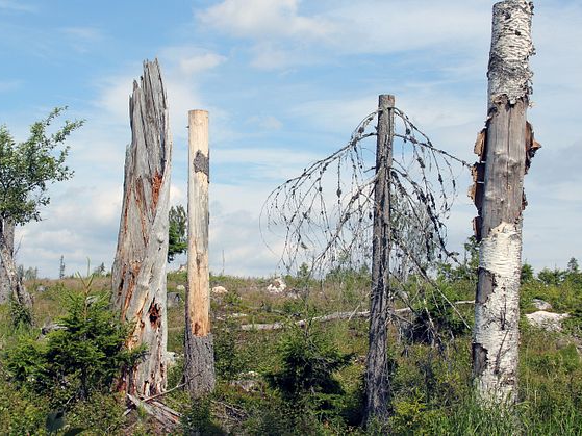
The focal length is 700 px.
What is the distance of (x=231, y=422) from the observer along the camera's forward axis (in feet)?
30.7

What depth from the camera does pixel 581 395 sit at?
7.65 meters

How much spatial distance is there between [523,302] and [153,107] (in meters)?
9.85

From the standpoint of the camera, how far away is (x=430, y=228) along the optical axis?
749cm

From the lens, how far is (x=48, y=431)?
7.26ft

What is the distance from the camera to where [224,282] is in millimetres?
24509

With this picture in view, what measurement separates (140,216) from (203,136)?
1.70 meters

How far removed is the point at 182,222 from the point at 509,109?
61.0ft

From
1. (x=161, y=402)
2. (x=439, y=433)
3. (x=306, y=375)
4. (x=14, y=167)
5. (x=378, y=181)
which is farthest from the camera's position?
(x=14, y=167)

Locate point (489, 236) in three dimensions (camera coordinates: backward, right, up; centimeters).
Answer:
(-659, 189, -18)

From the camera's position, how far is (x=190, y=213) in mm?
11630

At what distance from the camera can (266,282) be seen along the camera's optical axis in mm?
25229

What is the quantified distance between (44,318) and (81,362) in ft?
33.4

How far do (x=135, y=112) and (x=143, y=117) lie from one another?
0.78 feet

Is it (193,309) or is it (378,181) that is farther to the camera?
(193,309)

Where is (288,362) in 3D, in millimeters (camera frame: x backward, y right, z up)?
(-8873, -25, -1836)

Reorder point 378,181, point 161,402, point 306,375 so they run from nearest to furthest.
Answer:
point 378,181 → point 306,375 → point 161,402

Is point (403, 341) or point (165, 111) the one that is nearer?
point (403, 341)

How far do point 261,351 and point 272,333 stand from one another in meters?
2.58

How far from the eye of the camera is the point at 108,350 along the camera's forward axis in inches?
413

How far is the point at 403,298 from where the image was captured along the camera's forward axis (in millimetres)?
7492

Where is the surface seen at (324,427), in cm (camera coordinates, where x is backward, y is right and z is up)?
(-804, 38, -241)
